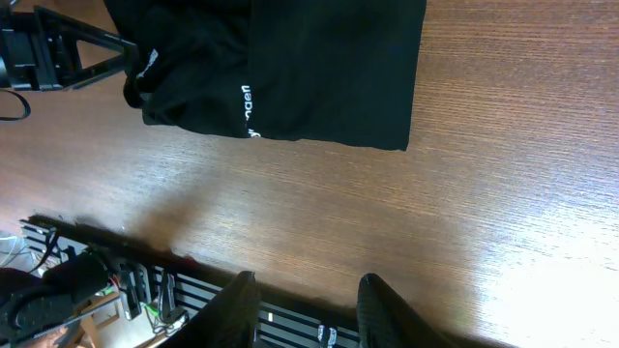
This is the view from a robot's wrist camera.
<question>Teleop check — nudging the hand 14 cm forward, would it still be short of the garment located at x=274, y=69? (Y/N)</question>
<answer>Y.</answer>
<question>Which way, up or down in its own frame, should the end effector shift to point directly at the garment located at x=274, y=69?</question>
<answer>Up.</answer>
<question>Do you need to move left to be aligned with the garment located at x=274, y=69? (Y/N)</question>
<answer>Y.</answer>
